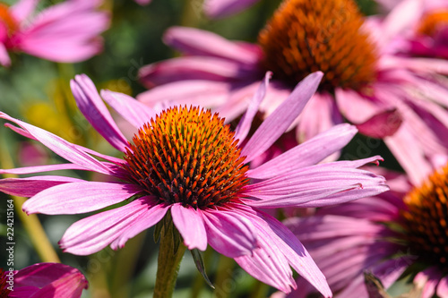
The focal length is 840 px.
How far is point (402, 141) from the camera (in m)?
0.311
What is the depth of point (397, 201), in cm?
32.4
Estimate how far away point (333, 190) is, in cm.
21.9
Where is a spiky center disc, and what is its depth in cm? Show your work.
Position in the image: (187, 158)
Edge pixels: (131, 144), (247, 179)
Apparent size = sqrt((247 - 131)^2 + (179 - 144)^2) = 121 px
Real size: about 3.5 cm
Distance from the camera = focal length * real size / apparent size = 840 * 3.5 / 121 = 24.3 cm
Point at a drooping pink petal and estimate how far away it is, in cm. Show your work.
Position in the image: (314, 187)
Edge pixels: (242, 194), (383, 180)
Apparent size = sqrt((383 - 242)^2 + (194 - 180)^2) = 142 px
Real size: about 3.8 cm
Distance from the camera = focal length * real size / apparent size = 840 * 3.8 / 142 = 22.5 cm
